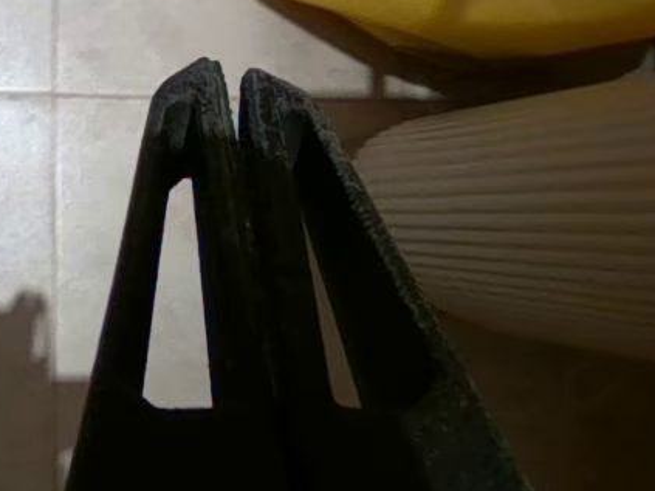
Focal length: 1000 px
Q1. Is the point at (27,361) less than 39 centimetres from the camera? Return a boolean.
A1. False

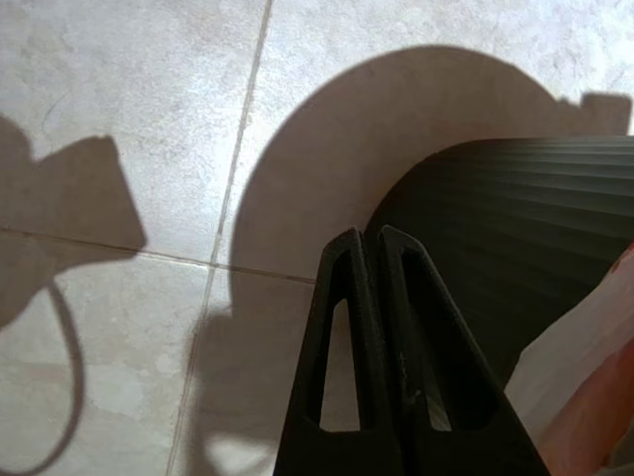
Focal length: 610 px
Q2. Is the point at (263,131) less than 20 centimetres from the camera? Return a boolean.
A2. False

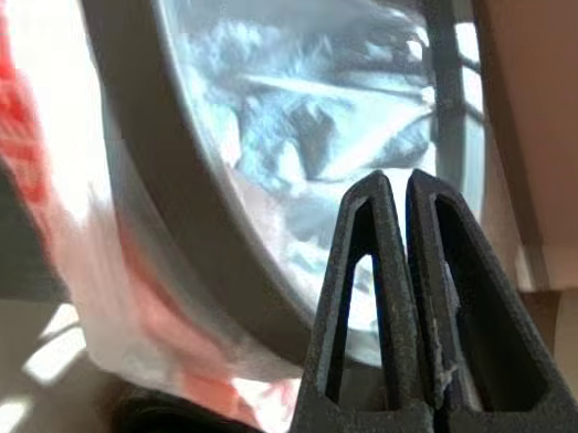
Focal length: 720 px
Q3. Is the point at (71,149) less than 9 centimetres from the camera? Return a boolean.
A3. False

